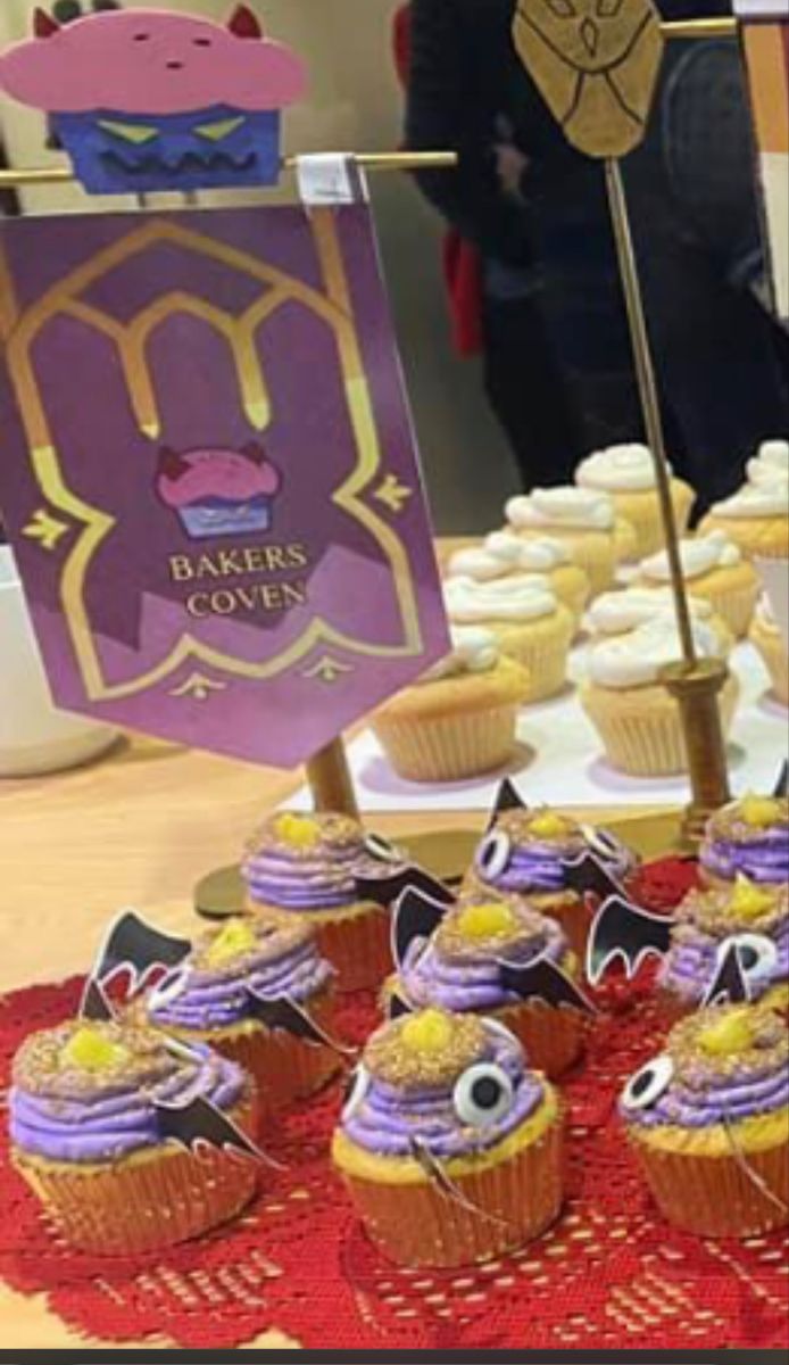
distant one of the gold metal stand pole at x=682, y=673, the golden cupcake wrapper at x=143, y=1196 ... the gold metal stand pole
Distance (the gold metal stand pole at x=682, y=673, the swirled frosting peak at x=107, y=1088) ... 1 ft
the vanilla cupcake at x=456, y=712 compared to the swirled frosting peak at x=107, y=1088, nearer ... the swirled frosting peak
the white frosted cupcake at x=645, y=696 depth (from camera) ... 4 ft
